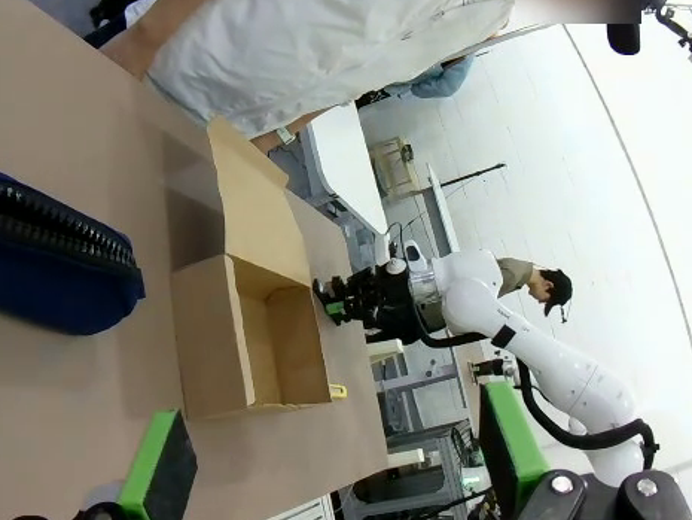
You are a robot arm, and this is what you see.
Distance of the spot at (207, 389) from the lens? approx. 58.9 centimetres
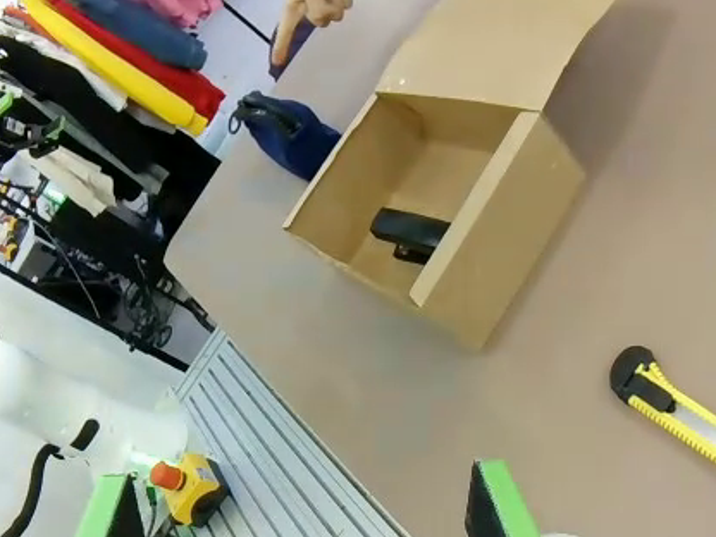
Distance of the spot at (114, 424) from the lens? approx. 87.6 centimetres
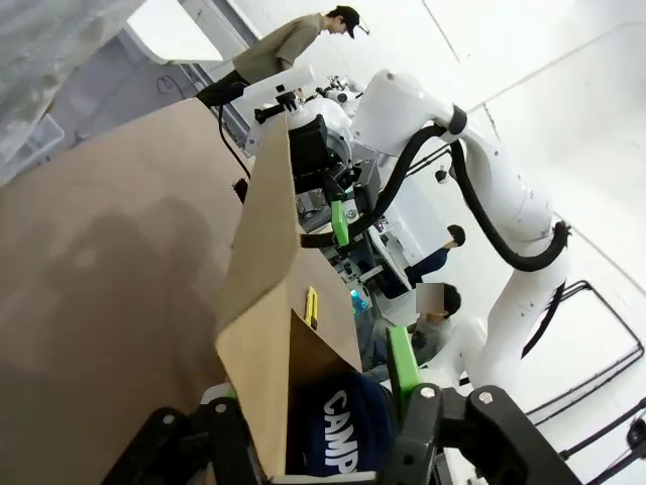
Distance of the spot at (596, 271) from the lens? approx. 254.2 centimetres
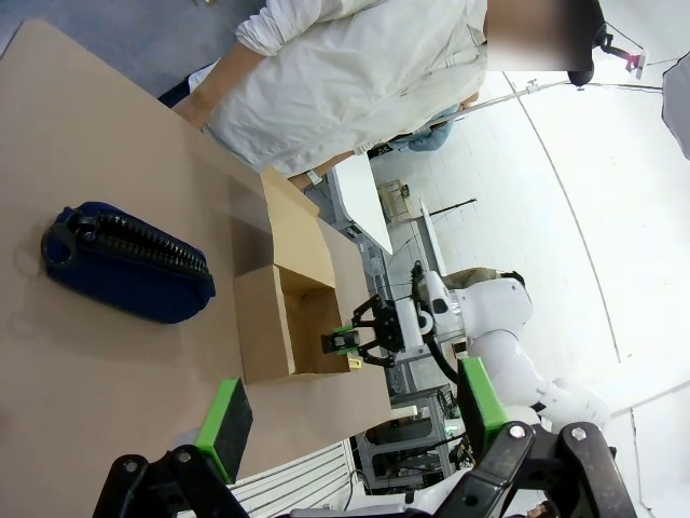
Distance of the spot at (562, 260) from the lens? approx. 379.8 centimetres
